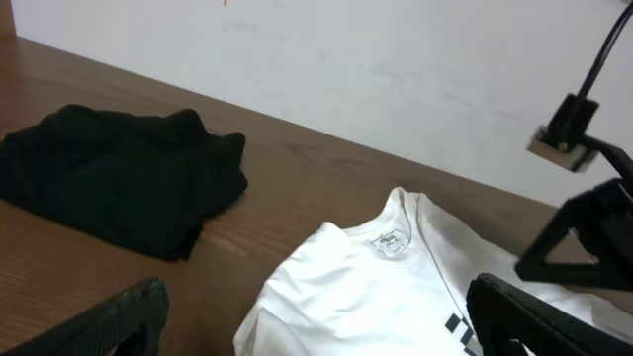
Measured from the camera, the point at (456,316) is 32.5 centimeters away.
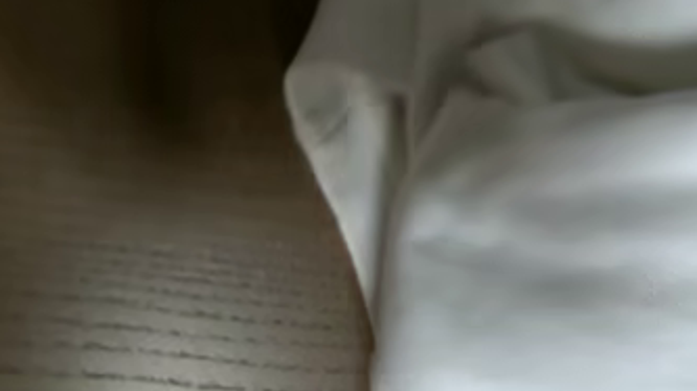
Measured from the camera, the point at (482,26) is 13.7 centimeters away.
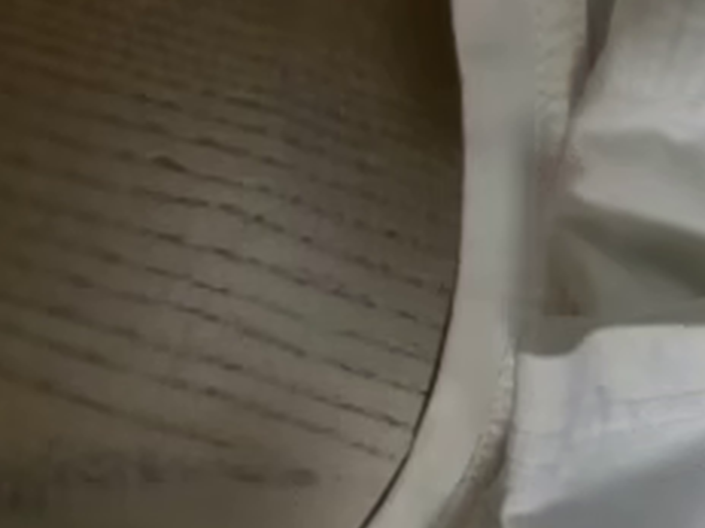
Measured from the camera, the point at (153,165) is 18.1 centimeters away.
